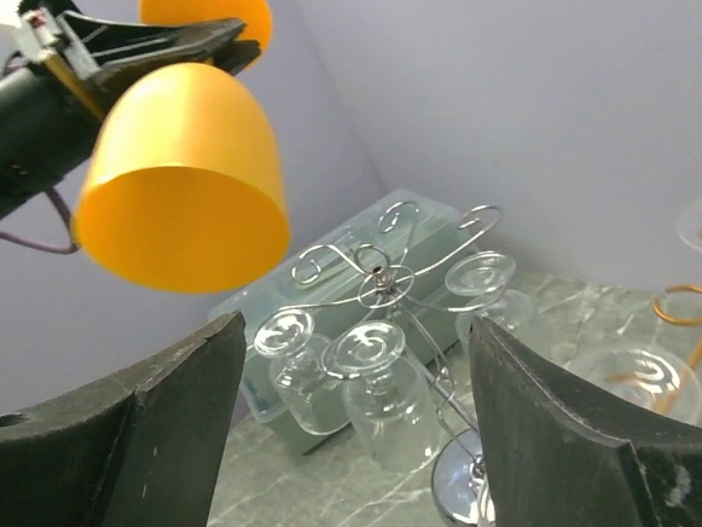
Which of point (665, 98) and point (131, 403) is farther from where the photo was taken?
point (665, 98)

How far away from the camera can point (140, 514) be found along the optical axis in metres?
0.086

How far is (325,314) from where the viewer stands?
0.744 metres

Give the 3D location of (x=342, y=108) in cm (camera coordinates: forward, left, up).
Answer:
(103.4, 1.6, 30.6)

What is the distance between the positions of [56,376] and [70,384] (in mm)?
25

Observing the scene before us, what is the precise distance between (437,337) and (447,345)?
30 mm

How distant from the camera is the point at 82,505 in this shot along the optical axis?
70 millimetres

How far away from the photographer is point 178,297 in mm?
893

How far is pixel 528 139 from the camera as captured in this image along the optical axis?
2.514ft

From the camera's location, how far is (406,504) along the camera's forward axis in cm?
66.5

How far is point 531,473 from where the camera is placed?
3.47 inches

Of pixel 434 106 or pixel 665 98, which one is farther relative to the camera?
pixel 434 106

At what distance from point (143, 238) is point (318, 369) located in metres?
0.269

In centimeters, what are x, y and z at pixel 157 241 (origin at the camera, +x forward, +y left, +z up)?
(21.6, 7.8, 0.9)

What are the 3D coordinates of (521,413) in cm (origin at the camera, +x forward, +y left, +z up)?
(9.3, -3.1, -2.7)

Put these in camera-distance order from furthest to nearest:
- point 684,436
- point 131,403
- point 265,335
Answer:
point 265,335
point 131,403
point 684,436

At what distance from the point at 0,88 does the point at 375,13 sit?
671 mm

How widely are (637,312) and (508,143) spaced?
316mm

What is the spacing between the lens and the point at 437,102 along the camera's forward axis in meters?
0.854

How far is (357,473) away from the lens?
73.9 centimetres

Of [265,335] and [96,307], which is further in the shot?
[96,307]

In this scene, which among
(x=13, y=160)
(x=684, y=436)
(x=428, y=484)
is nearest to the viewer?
(x=684, y=436)

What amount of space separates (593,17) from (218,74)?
0.531 m
